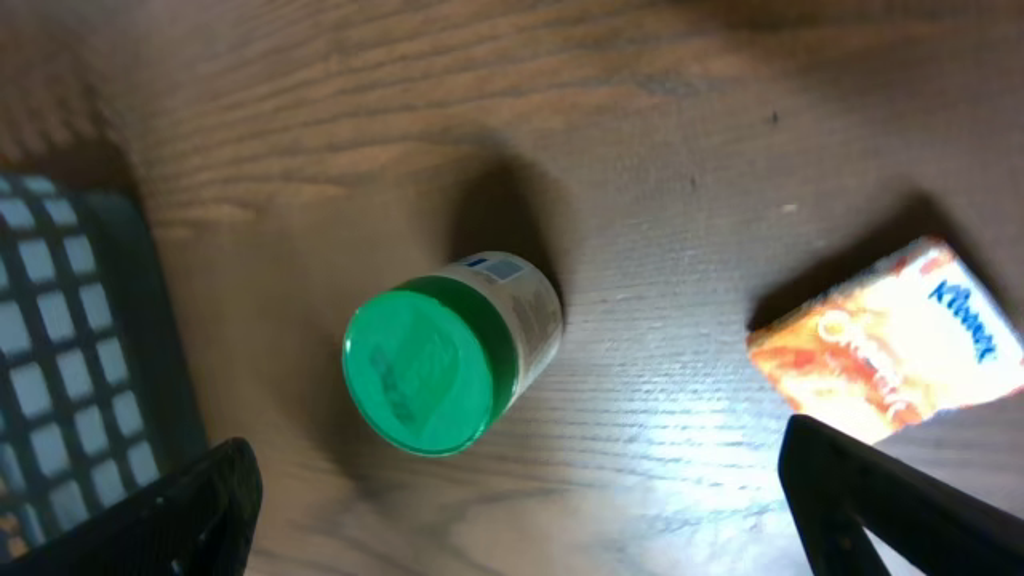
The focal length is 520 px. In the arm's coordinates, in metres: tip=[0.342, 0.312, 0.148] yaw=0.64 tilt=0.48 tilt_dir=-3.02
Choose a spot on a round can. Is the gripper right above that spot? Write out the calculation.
Round can: at (453, 336)
Where the gripper would land: (653, 301)
Error right in the image ~ -0.053 m
Error up in the image ~ 0.001 m
Image right, in the arm's axes = (cos(yaw), sin(yaw)) = (cos(0.64), sin(0.64)) = (0.802, 0.597)
Image up, in the arm's axes = (-sin(yaw), cos(yaw)) = (-0.597, 0.802)
Move = error right * image right + error up * image up = -0.053 * (0.802, 0.597) + 0.001 * (-0.597, 0.802) = (-0.043, -0.031) m
Target = tip + move = (0.342, 0.312) + (-0.043, -0.031) = (0.299, 0.281) m
Distance to move = sqrt((-0.043)**2 + (-0.031)**2) = 0.053 m
Lined up (within 0.02 m)? 0.053 >= 0.02, so no
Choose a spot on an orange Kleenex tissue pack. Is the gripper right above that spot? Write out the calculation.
Orange Kleenex tissue pack: at (898, 351)
Where the gripper would land: (653, 301)
Error right in the image ~ 0.087 m
Error up in the image ~ -0.002 m
Image right, in the arm's axes = (cos(yaw), sin(yaw)) = (cos(0.64), sin(0.64)) = (0.802, 0.597)
Image up, in the arm's axes = (-sin(yaw), cos(yaw)) = (-0.597, 0.802)
Move = error right * image right + error up * image up = 0.087 * (0.802, 0.597) + (-0.002) * (-0.597, 0.802) = (0.071, 0.050) m
Target = tip + move = (0.342, 0.312) + (0.071, 0.050) = (0.413, 0.362) m
Distance to move = sqrt(0.071**2 + 0.050**2) = 0.087 m
Lined up (within 0.02 m)? 0.087 >= 0.02, so no
